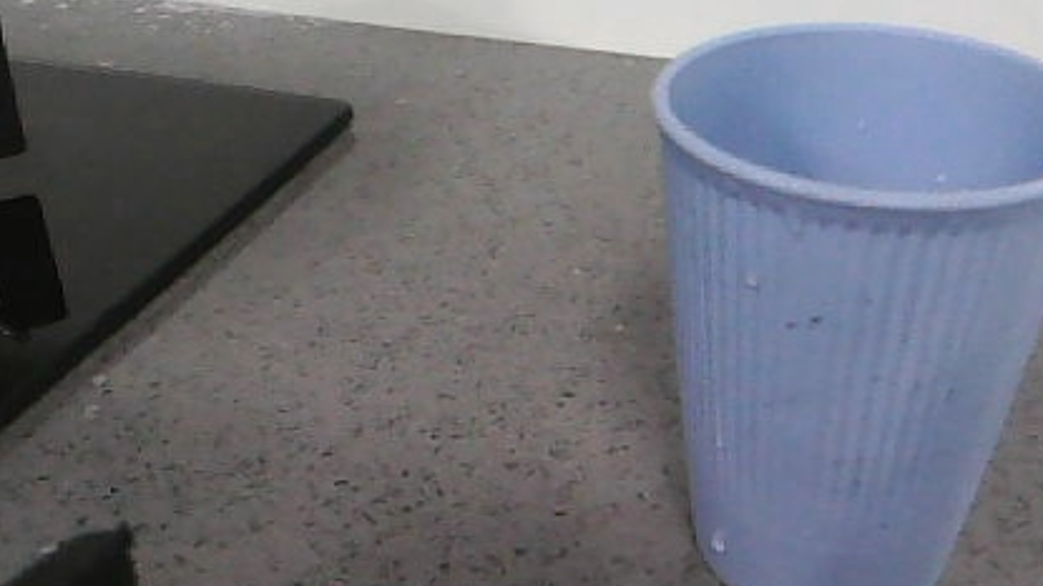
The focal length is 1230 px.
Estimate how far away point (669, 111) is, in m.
0.21
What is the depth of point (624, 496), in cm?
28.8
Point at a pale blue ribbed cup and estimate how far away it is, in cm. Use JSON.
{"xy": [878, 313], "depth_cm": 19.7}
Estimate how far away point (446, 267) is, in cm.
37.9
